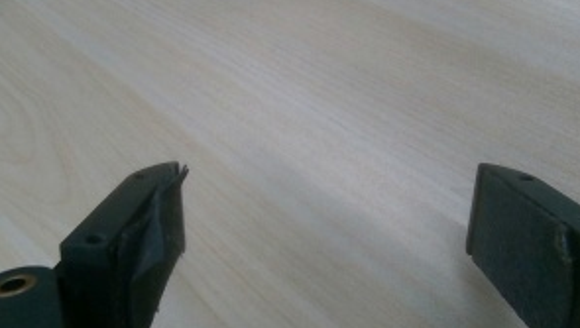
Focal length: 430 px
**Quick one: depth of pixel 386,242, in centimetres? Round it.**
In camera coordinates, pixel 386,242 has a depth of 12 centimetres.

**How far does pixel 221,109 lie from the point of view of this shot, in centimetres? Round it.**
From the lens, pixel 221,109 is about 16 centimetres away.

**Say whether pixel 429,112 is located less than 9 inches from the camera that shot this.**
Yep

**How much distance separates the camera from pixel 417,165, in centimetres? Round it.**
Measured from the camera, pixel 417,165 is 13 centimetres away.

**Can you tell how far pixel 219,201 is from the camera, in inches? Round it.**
Pixel 219,201 lies at roughly 6 inches from the camera.

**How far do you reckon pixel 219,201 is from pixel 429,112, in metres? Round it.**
The distance of pixel 219,201 from pixel 429,112 is about 0.07 metres.

